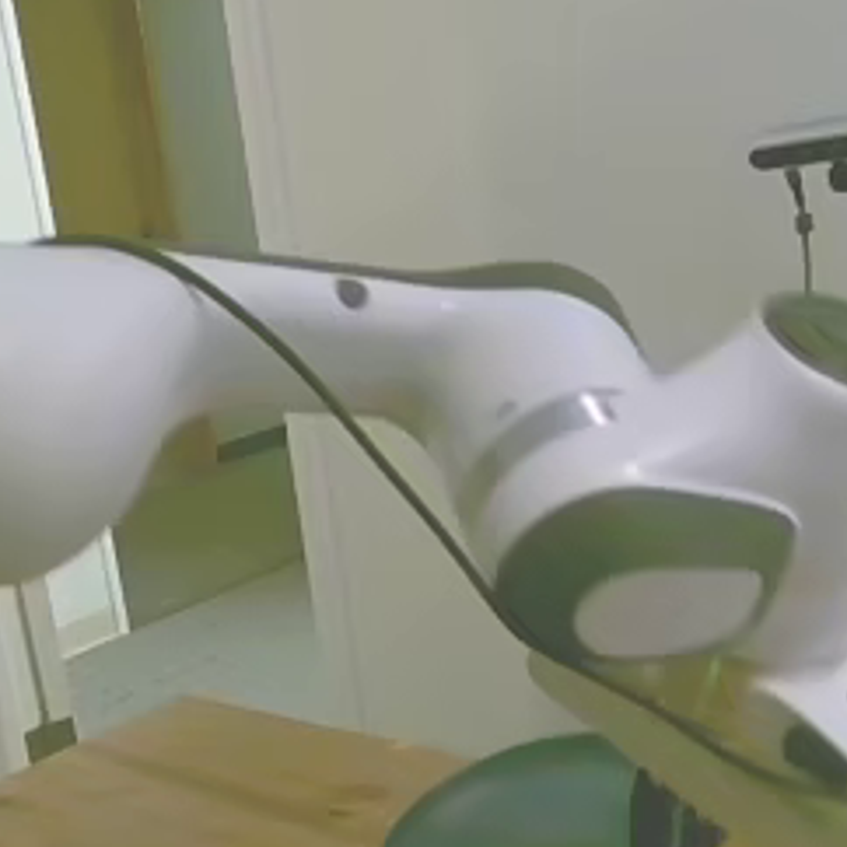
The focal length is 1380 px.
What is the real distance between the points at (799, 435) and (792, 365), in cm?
2.4
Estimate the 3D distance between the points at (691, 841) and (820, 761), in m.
0.131
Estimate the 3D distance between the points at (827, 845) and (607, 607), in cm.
18.8
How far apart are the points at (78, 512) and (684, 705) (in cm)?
29.0
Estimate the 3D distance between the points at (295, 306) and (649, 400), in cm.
13.6
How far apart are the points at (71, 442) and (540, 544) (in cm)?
16.8
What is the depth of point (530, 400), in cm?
51.5
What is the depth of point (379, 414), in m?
0.570
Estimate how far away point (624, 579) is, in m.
0.478
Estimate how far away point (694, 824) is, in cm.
66.3
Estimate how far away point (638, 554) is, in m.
0.472
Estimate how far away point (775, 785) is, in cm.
60.6
